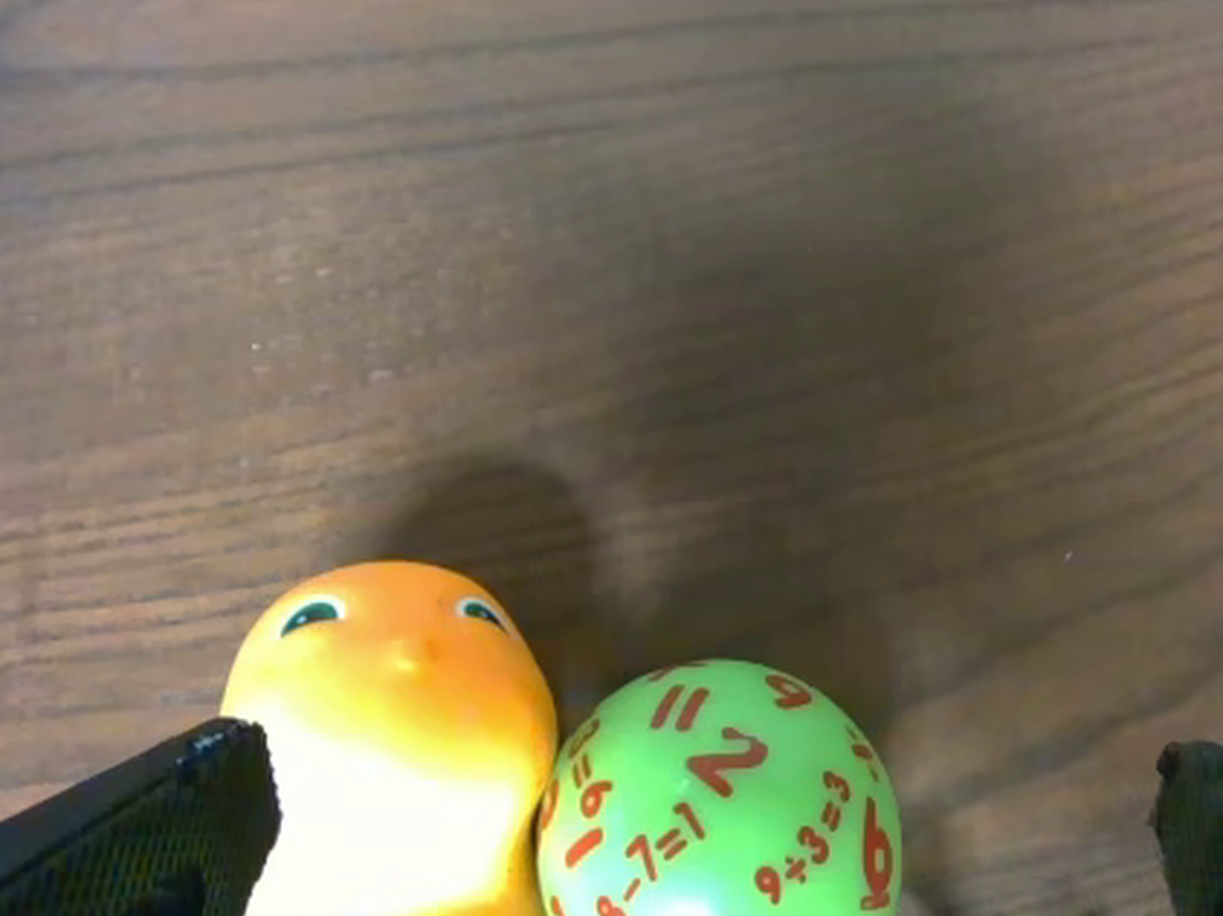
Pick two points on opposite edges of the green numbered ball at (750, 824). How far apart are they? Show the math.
Real span ≈ 6.1 cm
Opposite edges: (540, 824), (896, 824)
Apparent span = 896 − 540 = 356 px
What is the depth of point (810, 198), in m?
0.244
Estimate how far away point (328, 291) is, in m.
0.238
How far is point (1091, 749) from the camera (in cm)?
21.0
